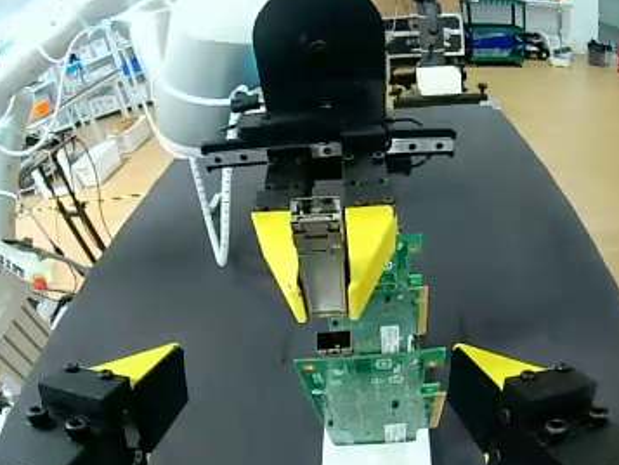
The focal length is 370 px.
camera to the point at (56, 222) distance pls Roughly 245 centimetres.
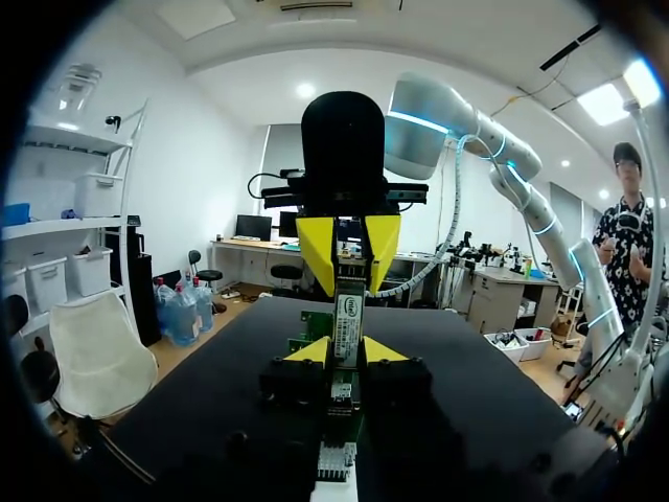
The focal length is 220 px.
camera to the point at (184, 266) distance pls Roughly 202 centimetres.
